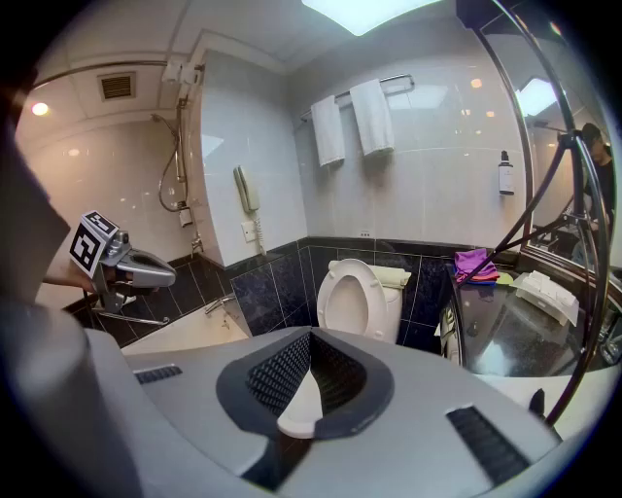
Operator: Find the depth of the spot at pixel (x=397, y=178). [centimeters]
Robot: 55.7 centimeters
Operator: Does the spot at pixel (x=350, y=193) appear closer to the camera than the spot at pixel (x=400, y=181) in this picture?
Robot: no
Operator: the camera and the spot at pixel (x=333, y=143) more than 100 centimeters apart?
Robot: no
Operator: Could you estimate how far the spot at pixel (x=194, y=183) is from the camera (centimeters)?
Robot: 58.5 centimeters
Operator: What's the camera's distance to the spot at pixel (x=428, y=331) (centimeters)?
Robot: 64.7 centimeters
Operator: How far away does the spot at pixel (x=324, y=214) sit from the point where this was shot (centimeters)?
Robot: 86.3 centimeters
